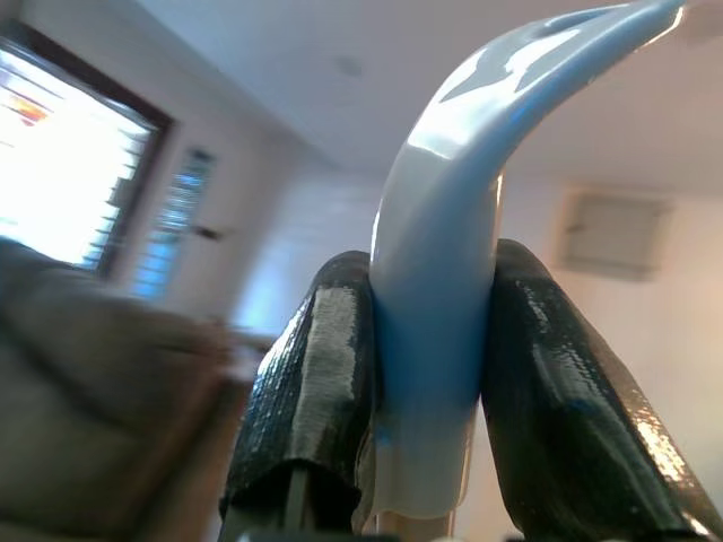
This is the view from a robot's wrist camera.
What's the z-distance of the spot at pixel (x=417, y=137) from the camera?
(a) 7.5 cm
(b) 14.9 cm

a

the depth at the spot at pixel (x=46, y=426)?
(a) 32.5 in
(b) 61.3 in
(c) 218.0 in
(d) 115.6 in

a

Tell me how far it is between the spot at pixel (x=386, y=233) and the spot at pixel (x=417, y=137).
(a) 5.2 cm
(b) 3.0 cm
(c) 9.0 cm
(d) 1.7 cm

d

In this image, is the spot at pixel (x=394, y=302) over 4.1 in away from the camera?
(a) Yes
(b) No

b

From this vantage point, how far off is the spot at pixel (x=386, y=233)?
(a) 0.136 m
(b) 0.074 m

b

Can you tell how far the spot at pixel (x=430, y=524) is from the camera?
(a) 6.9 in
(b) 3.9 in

b

